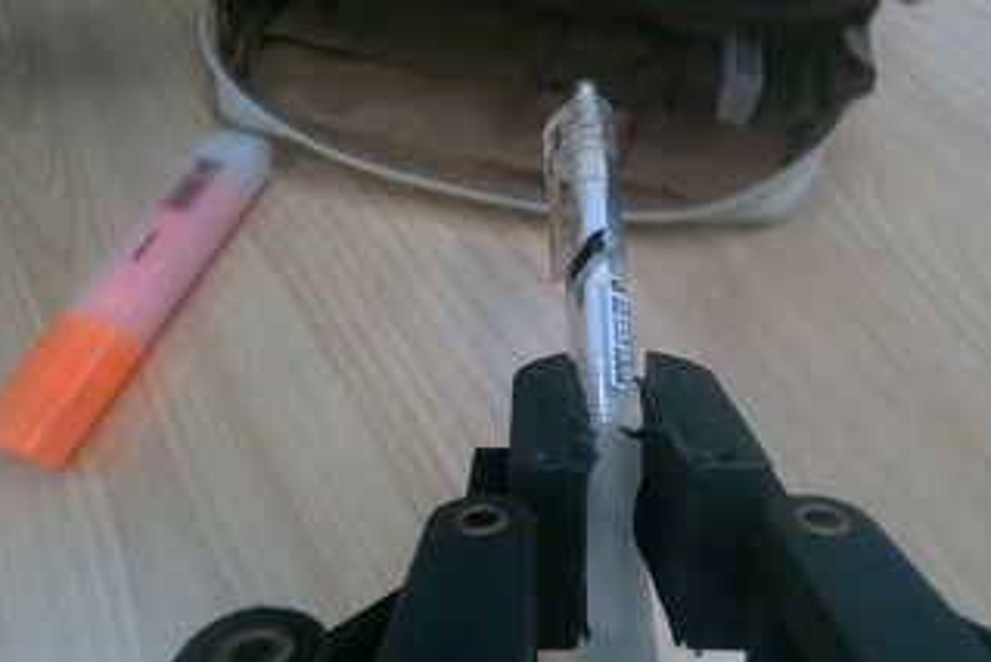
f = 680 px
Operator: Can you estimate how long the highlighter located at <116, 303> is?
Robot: 11.9 centimeters
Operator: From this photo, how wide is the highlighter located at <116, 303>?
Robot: 2.3 centimeters
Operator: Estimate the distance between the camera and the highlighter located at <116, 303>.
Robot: 18.8 centimeters
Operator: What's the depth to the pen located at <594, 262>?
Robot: 11.1 centimeters
